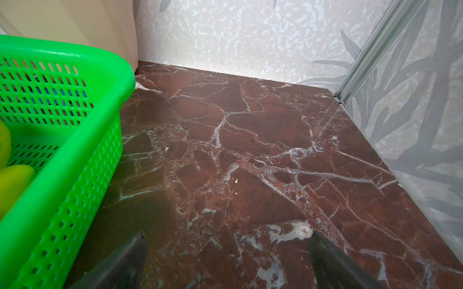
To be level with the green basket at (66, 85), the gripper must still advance 5 inches.
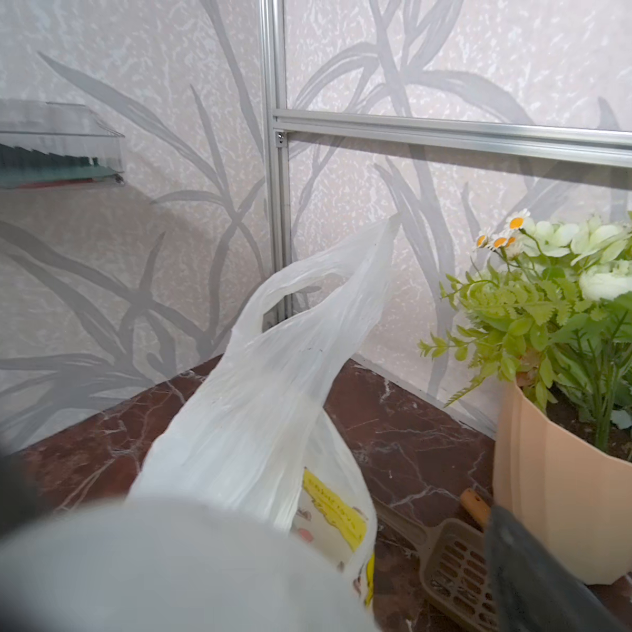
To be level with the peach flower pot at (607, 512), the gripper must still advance 6 inches.
